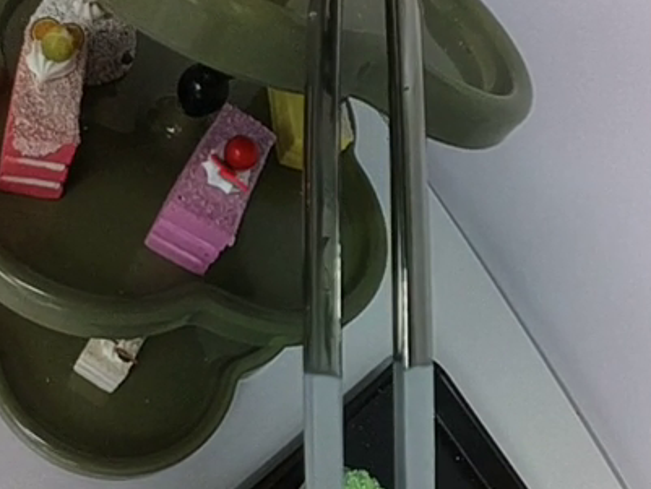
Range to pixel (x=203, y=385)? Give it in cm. Around 34.1 cm.
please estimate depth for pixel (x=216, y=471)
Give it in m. Its depth is about 0.324 m.
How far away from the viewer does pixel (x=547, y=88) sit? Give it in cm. Close to 49.5 cm.
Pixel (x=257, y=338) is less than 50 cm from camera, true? yes
